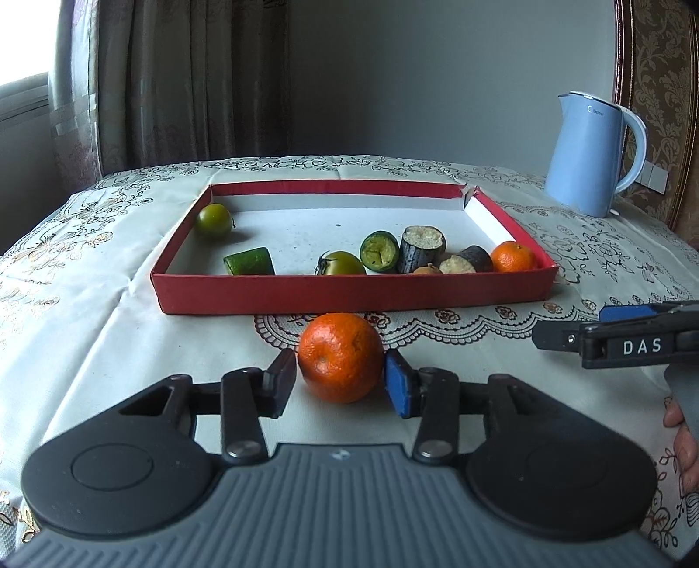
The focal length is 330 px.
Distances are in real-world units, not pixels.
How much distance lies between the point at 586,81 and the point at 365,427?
1.25 m

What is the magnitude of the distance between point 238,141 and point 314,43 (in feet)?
1.63

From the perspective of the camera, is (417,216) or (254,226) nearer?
(254,226)

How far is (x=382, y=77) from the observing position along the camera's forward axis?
1.02 metres

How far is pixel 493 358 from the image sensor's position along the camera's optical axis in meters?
0.19

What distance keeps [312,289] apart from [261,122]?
112.5 cm

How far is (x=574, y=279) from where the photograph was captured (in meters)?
0.27

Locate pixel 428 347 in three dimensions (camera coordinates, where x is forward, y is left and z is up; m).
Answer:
(0.198, -0.055, -0.045)

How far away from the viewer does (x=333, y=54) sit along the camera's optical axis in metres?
1.03

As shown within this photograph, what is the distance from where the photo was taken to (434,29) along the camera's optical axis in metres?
0.86

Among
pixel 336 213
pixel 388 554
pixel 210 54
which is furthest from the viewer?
pixel 210 54

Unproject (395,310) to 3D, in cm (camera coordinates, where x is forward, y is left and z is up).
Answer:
(22.3, -3.8, -2.4)

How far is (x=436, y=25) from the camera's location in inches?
33.64

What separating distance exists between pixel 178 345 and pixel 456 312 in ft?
0.63

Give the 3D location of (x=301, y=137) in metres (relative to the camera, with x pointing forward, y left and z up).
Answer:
(1.236, 0.160, 0.565)

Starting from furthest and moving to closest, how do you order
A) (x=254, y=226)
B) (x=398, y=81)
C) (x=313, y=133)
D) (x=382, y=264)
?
(x=313, y=133), (x=398, y=81), (x=254, y=226), (x=382, y=264)

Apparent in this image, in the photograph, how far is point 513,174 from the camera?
0.62m

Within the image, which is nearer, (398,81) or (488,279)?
(488,279)

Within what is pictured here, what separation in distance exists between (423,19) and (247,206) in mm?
1053

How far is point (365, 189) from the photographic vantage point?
14.34 inches

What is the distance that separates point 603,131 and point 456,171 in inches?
12.37

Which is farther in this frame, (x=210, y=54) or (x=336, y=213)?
(x=210, y=54)

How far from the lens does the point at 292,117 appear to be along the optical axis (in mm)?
1203
